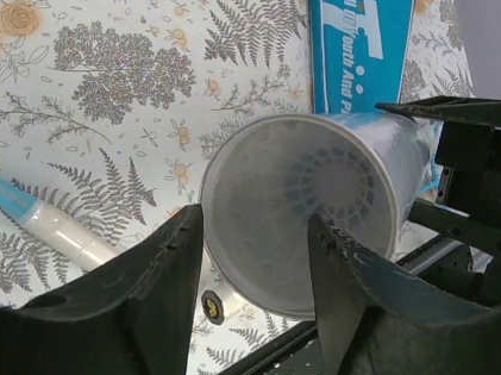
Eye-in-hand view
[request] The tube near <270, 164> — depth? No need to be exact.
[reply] About 168 mm
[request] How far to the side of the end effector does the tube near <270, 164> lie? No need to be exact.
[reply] 6 mm to the right
